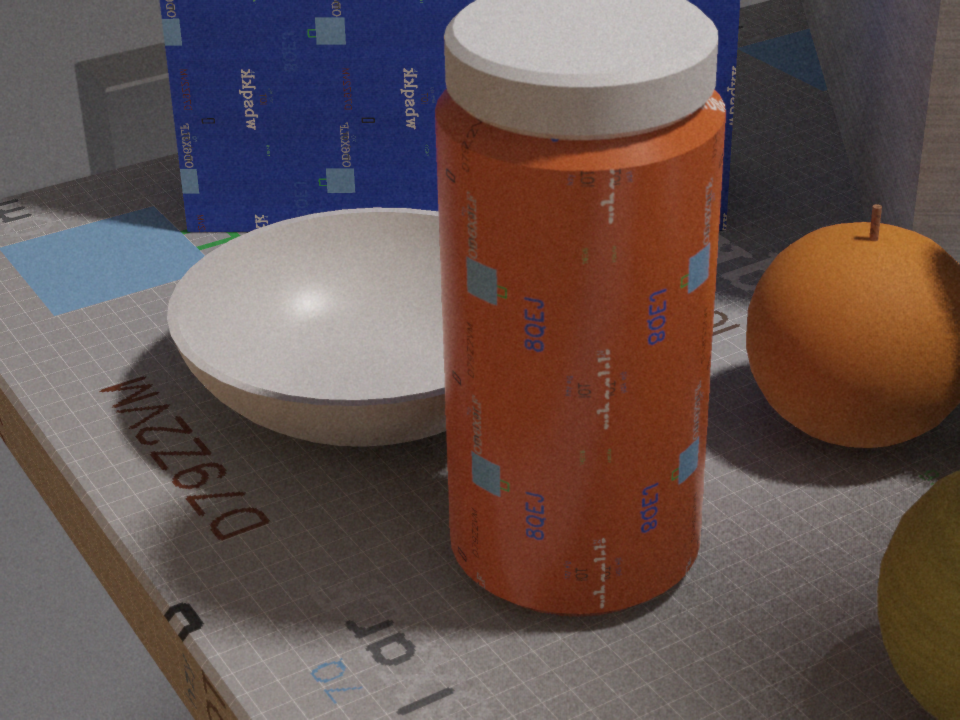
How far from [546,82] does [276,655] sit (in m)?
0.162

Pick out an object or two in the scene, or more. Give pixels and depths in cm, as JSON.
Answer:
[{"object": "bowl", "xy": [322, 326], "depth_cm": 55.9}]

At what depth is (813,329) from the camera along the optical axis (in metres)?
0.474

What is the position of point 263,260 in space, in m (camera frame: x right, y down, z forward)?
(-0.069, -0.032, 0.557)

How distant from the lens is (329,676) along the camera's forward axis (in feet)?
1.404

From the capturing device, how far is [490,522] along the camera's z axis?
43.3cm

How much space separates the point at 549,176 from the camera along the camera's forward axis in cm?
37.4

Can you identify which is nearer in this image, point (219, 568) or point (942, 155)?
point (219, 568)

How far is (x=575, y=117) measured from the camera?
1.211ft

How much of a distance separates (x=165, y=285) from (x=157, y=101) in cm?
158.3

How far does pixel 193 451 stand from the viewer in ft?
1.677

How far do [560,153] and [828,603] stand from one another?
0.486ft

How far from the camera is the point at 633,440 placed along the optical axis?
1.351 feet

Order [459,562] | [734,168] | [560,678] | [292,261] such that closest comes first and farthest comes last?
1. [560,678]
2. [459,562]
3. [292,261]
4. [734,168]

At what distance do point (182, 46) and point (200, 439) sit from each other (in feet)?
0.491

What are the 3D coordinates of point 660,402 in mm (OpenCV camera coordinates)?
(42, 10, 410)

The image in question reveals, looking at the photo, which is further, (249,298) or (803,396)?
(249,298)

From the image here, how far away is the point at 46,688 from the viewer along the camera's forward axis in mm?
1777
